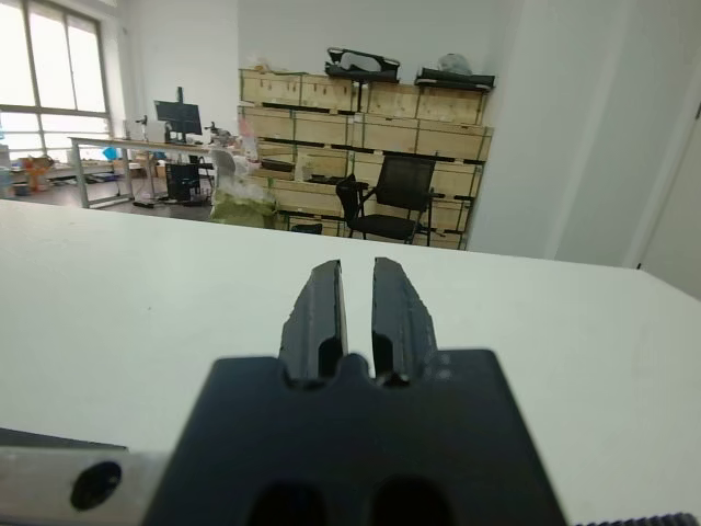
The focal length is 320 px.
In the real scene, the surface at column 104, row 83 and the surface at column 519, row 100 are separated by 5.15 m, point to point.
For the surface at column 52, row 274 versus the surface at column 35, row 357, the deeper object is the surface at column 52, row 274.
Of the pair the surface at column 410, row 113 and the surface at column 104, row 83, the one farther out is the surface at column 104, row 83.
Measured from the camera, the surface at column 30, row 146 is 3.63 m away.
